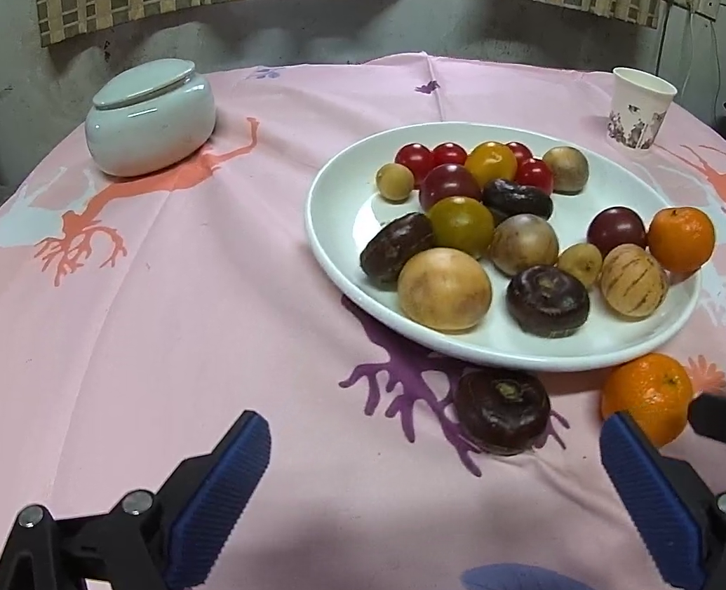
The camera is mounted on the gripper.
I want to know how far pixel (348, 338) is from the camera. Answer: The picture puts pixel (348, 338) at a depth of 218 mm.
I want to know how far pixel (597, 374) is from the camera. Answer: The picture puts pixel (597, 374) at a depth of 196 mm.
I want to know how far pixel (483, 93) is from the camera. Answer: The picture puts pixel (483, 93) at a depth of 453 mm.
I want to know how far pixel (532, 351) is from the camera. Answer: The picture puts pixel (532, 351) at a depth of 201 mm.
I want to know how far pixel (247, 89) is from the camera. Answer: The picture puts pixel (247, 89) at a depth of 474 mm.
I want to know how far pixel (446, 513) is from the camera. Answer: The picture puts pixel (446, 513) at a depth of 157 mm.
Distance from pixel (446, 513) to pixel (348, 338)? Answer: The distance of pixel (348, 338) from pixel (446, 513) is about 99 mm.
